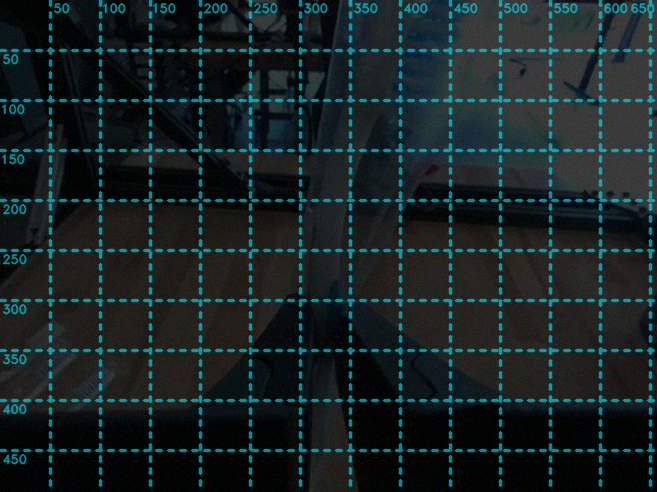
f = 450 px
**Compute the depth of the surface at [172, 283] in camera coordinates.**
44.1 cm

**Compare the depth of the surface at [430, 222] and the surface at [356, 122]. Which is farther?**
the surface at [430, 222]

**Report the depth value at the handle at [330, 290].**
9.9 cm

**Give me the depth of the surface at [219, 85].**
149.6 cm

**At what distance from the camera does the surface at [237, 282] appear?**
45.1 cm

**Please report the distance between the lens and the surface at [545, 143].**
283.1 cm

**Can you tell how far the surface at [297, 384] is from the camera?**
6.3 cm

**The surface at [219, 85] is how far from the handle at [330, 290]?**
155.2 cm

